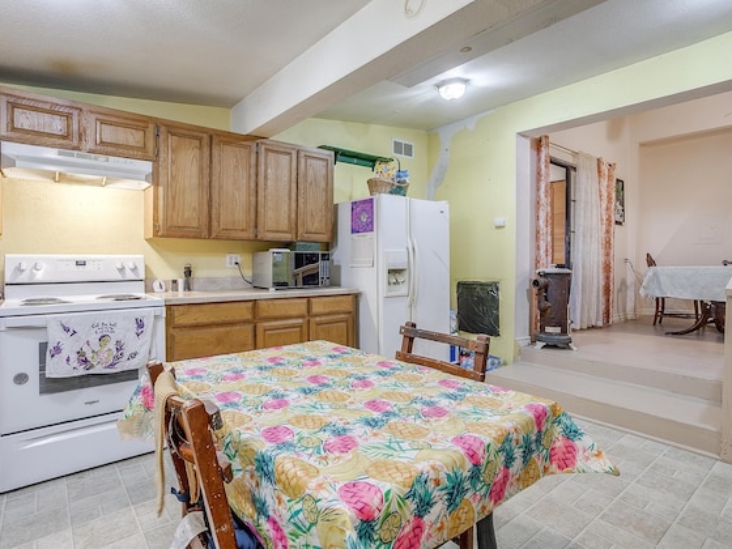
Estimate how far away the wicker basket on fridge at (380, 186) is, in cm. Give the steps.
Opposite edges: (367, 184), (394, 184)
Real span ≈ 24.7 cm
Apparent span = 394 − 367 = 27 px
Focal length ≈ 410 px
Distance from the camera = focal length × real span ÷ apparent span = 410 × 24.7 ÷ 27 = 375.1 cm
